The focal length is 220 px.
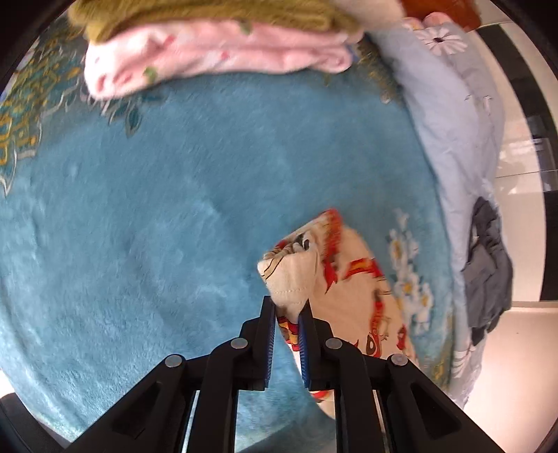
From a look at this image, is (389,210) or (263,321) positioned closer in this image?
(263,321)

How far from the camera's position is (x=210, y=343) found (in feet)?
0.456

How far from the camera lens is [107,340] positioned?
10.0cm

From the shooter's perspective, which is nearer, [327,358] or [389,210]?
[327,358]

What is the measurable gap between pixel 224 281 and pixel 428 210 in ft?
1.243

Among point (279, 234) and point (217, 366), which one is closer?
point (217, 366)

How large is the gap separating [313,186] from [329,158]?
0.042 meters

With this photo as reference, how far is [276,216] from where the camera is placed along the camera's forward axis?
0.560 feet

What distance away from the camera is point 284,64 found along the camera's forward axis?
0.551 feet

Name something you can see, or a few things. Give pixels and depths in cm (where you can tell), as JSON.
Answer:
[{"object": "light blue flowered quilt", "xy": [453, 115]}, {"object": "dark grey garment", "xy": [488, 264]}, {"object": "teal plush blanket", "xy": [174, 208], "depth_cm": 13.0}]

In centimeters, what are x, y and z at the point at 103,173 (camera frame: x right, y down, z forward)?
(-12.0, -4.8, 10.2)

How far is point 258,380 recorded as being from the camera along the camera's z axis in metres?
0.063

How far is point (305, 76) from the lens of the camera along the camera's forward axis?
19.6cm

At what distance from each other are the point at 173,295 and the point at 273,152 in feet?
0.450

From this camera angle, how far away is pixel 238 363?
0.067 metres

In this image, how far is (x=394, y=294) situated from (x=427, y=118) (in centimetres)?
35.7

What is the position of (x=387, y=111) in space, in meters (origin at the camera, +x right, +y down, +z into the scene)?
(0.185, -0.230, 0.284)

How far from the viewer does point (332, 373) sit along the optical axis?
0.212 feet
